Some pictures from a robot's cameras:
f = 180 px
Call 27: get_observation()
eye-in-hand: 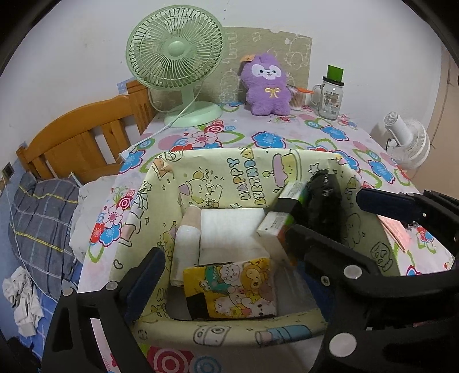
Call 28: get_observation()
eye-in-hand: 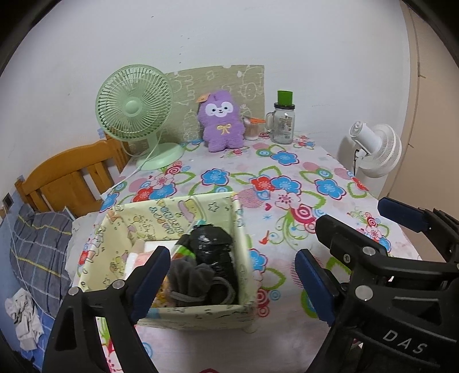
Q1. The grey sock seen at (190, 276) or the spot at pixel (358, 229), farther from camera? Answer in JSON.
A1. {"estimate": "spot at pixel (358, 229)"}

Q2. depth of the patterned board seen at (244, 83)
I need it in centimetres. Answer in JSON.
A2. {"estimate_cm": 54.5}

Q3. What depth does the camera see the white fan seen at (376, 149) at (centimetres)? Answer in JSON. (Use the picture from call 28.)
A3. {"estimate_cm": 57.9}

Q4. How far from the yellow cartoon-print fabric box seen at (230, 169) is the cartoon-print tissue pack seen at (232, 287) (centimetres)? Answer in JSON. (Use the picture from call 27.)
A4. {"estimate_cm": 10.8}

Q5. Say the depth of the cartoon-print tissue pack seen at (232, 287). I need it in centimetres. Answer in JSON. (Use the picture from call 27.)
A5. {"estimate_cm": 12.7}

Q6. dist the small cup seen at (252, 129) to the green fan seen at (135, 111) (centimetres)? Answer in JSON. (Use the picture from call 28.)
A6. {"estimate_cm": 39.2}

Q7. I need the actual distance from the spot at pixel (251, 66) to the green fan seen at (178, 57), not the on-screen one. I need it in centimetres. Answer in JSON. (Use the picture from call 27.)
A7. {"estimate_cm": 24.9}

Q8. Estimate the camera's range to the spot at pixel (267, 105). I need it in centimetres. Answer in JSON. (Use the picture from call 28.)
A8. {"estimate_cm": 61.3}

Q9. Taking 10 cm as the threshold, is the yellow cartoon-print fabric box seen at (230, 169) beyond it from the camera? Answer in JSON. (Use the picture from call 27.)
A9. {"estimate": true}

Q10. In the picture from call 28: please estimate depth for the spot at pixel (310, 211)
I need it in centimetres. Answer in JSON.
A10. {"estimate_cm": 32.5}

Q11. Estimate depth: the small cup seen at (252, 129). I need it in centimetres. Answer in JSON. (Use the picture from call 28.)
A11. {"estimate_cm": 58.6}

